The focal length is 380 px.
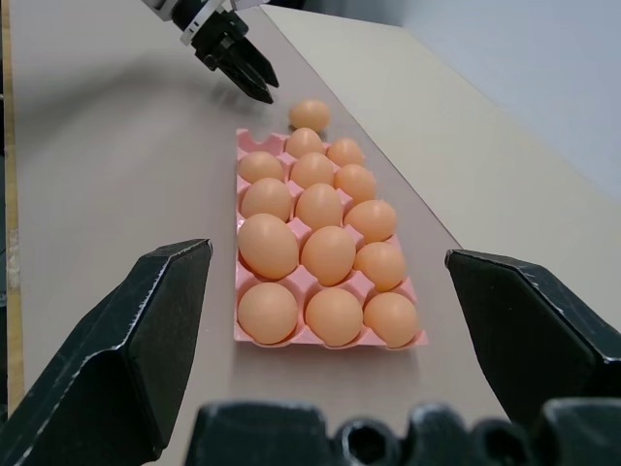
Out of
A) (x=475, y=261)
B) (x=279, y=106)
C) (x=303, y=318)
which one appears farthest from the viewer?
(x=279, y=106)

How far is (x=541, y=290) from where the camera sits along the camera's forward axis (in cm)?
6.8

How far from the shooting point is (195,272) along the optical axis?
90 millimetres

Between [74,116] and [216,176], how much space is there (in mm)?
150

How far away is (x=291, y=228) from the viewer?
298 mm

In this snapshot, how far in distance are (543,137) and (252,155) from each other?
22.51 inches

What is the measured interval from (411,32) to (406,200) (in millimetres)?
639

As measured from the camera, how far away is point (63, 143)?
34.1cm

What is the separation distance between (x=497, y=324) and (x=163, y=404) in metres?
0.067

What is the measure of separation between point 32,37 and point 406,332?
1.716ft

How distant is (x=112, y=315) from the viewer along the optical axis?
62mm

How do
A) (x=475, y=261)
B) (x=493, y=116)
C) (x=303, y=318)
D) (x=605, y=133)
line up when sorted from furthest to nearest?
(x=493, y=116), (x=605, y=133), (x=303, y=318), (x=475, y=261)

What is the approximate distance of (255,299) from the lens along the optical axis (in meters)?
0.240

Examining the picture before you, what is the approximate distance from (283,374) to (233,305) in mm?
61

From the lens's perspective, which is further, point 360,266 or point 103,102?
point 103,102

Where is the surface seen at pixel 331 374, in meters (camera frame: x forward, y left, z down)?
(0.260, -0.016, 0.097)

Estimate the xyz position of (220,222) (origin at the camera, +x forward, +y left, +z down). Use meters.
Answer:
(0.330, 0.074, -0.007)

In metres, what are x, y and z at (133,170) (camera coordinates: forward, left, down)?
(0.341, 0.155, -0.054)

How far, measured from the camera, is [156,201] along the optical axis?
12.78 inches

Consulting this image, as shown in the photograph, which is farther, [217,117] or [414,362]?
[217,117]

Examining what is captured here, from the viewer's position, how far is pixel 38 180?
305 millimetres

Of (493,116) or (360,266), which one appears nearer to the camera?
(360,266)

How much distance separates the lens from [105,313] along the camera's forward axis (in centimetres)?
6.2
